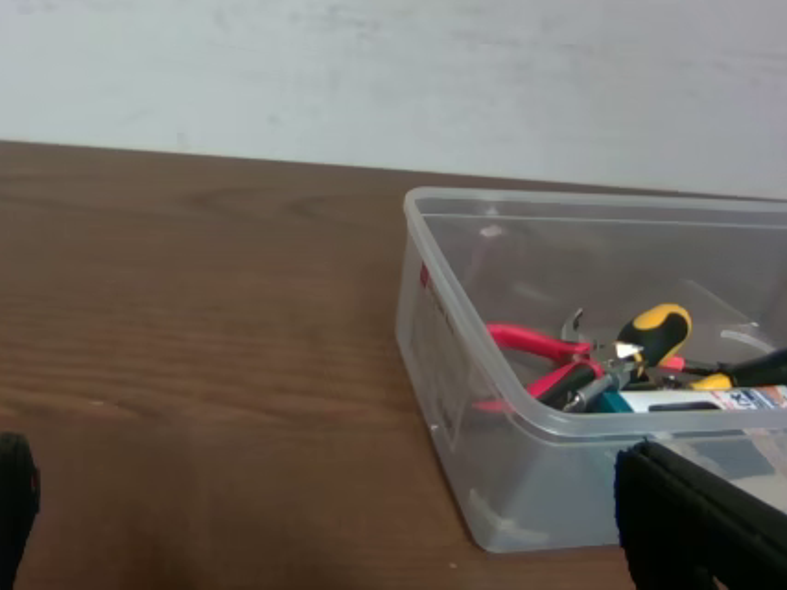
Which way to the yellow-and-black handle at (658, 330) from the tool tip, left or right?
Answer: Confirmed: right.
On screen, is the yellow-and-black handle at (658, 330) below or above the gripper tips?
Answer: The yellow-and-black handle at (658, 330) appears above the gripper tips in the photo.
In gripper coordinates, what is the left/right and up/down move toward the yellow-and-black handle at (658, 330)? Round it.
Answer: Move 0.20 m to the right and 0.12 m down.
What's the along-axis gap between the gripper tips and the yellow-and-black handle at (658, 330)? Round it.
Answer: That'd be 0.23 m.
